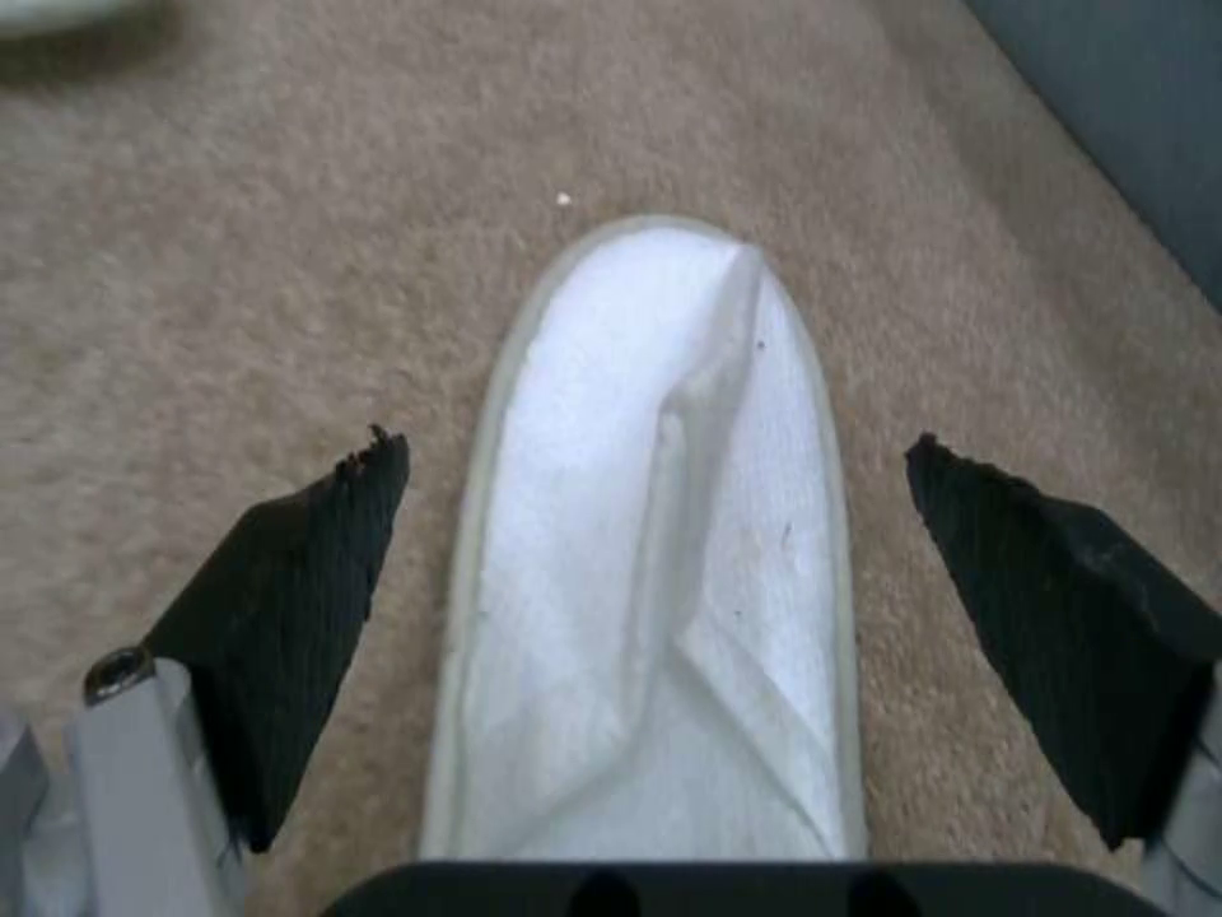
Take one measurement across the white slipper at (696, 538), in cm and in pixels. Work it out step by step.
Physical size ≈ 11.2 cm
Edge pixels: (458, 538), (847, 538)
Apparent size = 847 - 458 = 389 px
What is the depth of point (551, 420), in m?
0.18
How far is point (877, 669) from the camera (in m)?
0.17
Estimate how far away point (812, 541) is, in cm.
17.7
